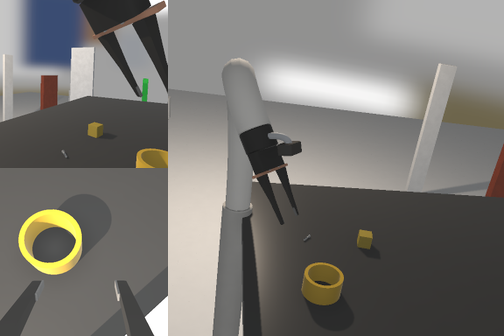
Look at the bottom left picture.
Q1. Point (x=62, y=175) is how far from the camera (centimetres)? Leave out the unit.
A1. 38

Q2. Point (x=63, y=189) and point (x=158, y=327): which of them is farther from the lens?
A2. point (x=158, y=327)

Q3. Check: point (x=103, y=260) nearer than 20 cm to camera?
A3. No

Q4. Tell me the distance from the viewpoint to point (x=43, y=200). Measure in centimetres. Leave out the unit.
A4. 37

